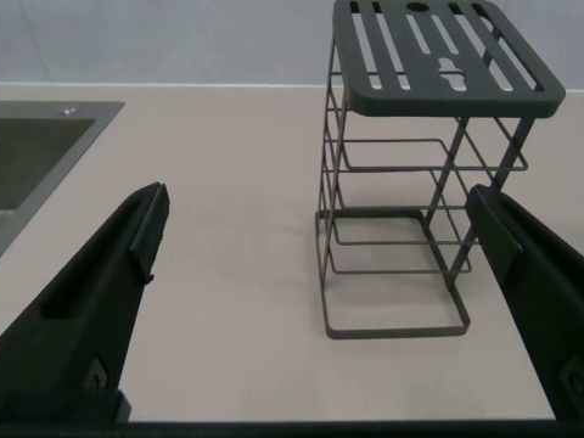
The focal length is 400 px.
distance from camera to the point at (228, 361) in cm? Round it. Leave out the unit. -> 30
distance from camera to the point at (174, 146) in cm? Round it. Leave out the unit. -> 54
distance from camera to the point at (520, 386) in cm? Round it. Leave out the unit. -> 29
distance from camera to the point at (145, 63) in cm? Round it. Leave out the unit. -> 68
